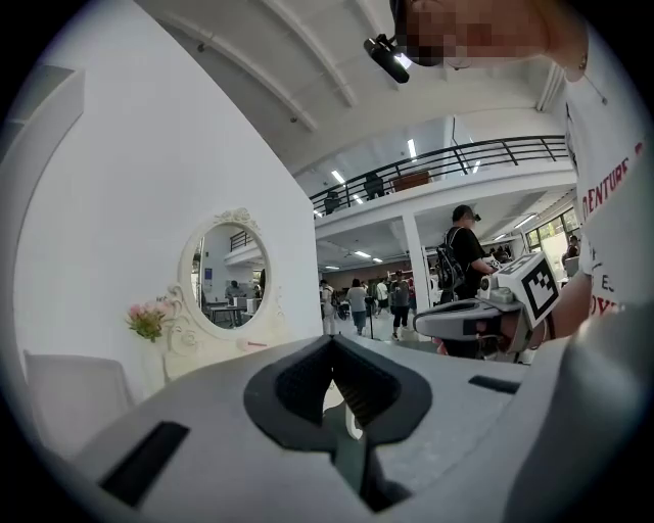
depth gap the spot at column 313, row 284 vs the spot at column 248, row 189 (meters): 0.48
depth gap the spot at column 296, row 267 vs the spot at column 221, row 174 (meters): 0.48
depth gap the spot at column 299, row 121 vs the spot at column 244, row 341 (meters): 2.67
